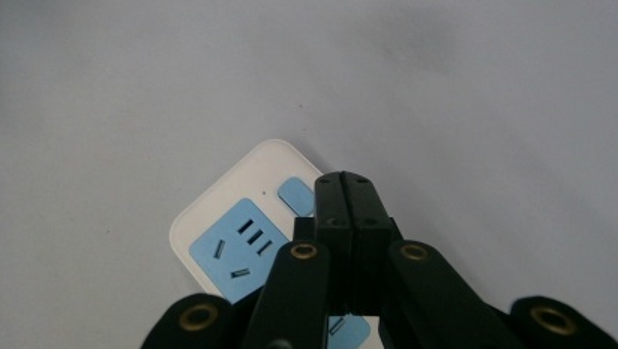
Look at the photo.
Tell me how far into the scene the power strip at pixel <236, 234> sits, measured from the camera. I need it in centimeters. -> 13.8 cm
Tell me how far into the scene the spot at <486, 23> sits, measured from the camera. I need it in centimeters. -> 19.7 cm
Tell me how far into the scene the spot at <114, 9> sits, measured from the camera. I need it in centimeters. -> 22.3 cm
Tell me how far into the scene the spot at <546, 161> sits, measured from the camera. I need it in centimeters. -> 16.8 cm
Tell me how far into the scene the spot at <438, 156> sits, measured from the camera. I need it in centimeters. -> 17.3 cm
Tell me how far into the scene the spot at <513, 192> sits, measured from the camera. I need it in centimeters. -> 16.4 cm
